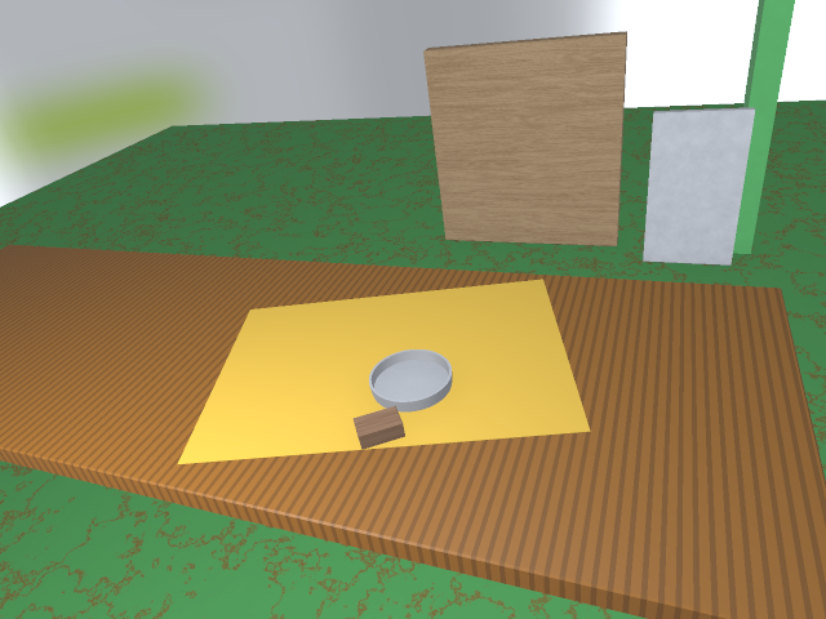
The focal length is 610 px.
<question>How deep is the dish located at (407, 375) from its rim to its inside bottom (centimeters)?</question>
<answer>1.4</answer>
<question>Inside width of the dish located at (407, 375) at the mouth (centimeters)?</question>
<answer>9.8</answer>
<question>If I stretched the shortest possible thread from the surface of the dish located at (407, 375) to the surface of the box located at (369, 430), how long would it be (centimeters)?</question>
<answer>1.1</answer>
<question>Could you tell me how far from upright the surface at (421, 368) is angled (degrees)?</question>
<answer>90</answer>
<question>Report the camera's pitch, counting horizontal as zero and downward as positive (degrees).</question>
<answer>32</answer>
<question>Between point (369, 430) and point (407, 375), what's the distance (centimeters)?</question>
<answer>12.1</answer>
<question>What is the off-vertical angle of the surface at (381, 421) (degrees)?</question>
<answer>89</answer>
